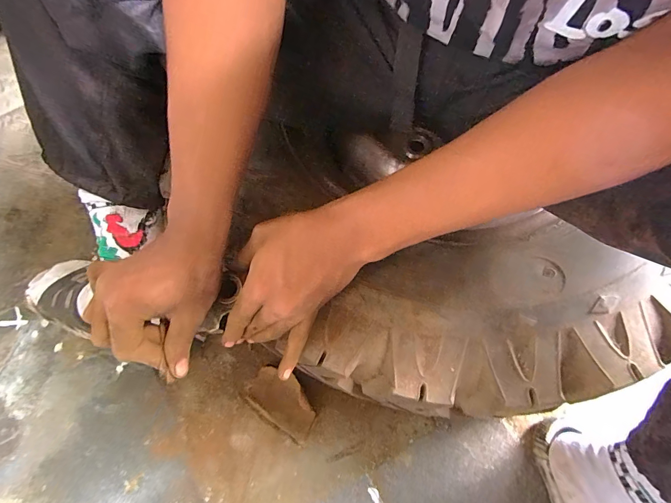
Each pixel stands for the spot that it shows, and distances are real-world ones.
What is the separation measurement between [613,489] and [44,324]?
771mm

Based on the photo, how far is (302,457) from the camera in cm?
48.6

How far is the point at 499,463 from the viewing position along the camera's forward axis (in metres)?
0.471

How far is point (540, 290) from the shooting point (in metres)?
0.343

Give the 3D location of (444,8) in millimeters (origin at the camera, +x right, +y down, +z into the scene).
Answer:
(79, -176, 260)

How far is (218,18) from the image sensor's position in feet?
0.857

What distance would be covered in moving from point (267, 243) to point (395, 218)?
10.9cm

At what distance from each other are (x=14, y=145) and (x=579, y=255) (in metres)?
0.928

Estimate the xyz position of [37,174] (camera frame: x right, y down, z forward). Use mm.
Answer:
(-543, -141, 652)

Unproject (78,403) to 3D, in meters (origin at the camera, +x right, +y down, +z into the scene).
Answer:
(-0.369, 0.218, 0.513)

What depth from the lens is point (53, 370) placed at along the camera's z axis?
1.733ft

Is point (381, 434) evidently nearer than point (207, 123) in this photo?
No

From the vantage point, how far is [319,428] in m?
0.499

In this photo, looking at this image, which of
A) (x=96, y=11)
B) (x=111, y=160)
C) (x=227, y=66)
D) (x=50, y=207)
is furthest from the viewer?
(x=50, y=207)

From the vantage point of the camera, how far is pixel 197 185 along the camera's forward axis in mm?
298

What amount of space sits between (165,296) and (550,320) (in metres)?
0.344

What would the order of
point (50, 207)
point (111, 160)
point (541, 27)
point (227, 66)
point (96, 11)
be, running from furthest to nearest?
1. point (50, 207)
2. point (111, 160)
3. point (96, 11)
4. point (227, 66)
5. point (541, 27)

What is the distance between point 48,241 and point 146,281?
1.553 feet

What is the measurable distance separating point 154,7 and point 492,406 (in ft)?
1.590

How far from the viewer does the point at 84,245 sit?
2.020 feet

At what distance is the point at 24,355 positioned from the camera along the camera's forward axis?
0.543 metres

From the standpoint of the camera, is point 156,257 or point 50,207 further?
point 50,207
